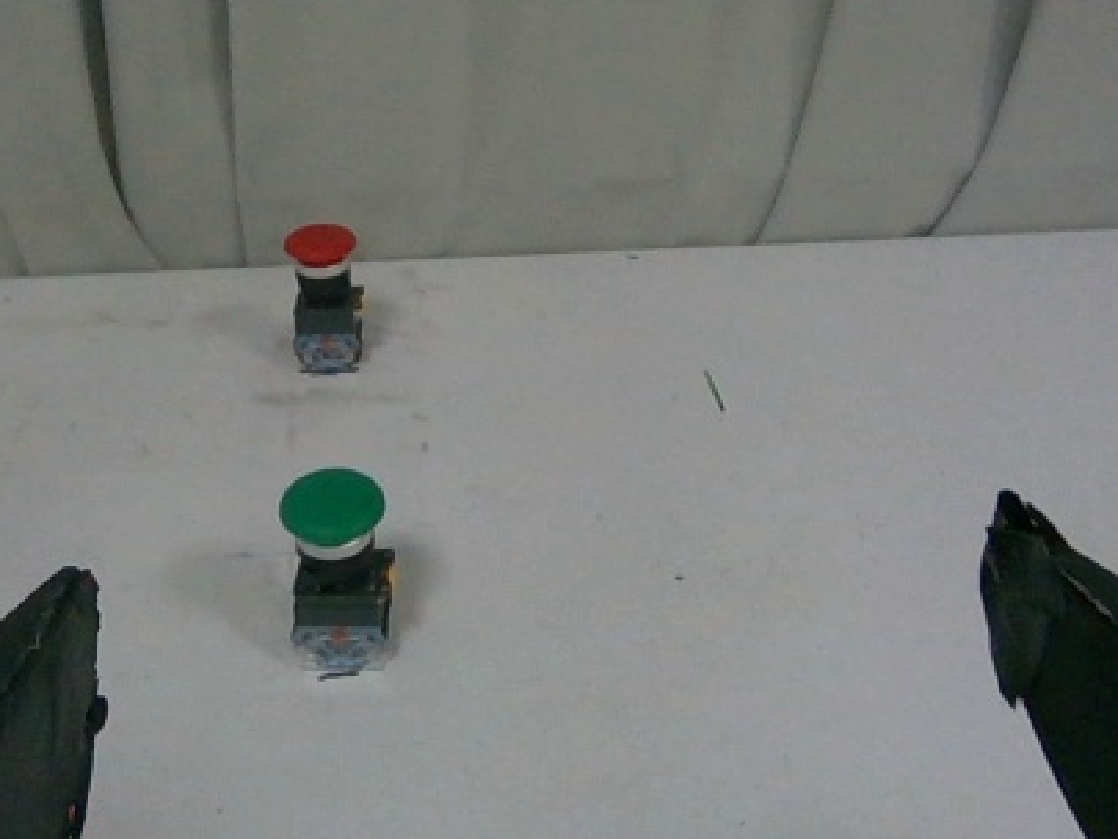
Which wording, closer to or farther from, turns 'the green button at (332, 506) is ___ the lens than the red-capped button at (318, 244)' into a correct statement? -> closer to
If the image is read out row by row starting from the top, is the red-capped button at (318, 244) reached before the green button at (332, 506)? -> yes
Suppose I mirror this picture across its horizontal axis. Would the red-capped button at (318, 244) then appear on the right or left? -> left
